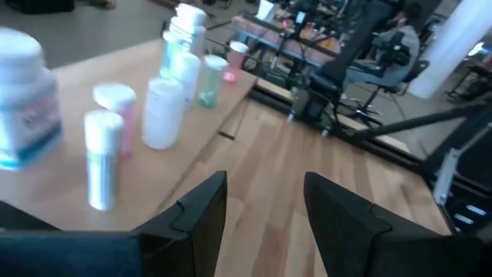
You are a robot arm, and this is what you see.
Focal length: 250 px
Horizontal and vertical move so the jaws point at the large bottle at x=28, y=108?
Left 0.148 meters, up 0.022 meters
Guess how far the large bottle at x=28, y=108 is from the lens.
0.154 meters
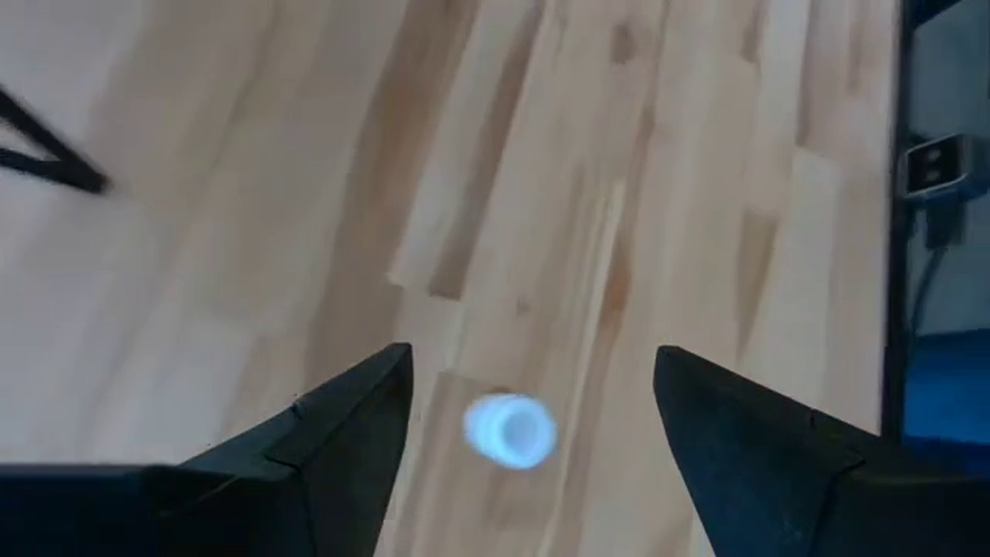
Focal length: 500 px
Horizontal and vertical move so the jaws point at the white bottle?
Left 0.006 meters, down 0.095 meters
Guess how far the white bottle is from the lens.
0.244 meters
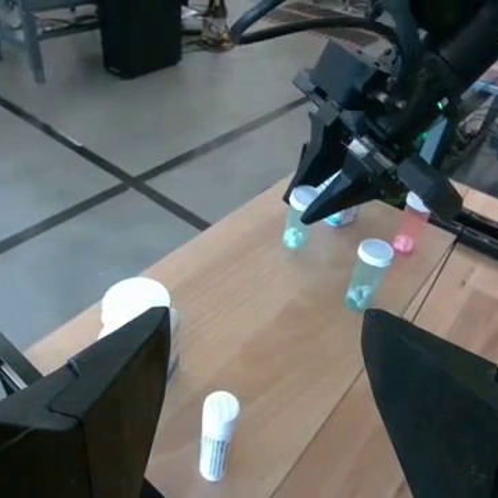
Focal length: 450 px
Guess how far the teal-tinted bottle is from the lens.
0.353 meters
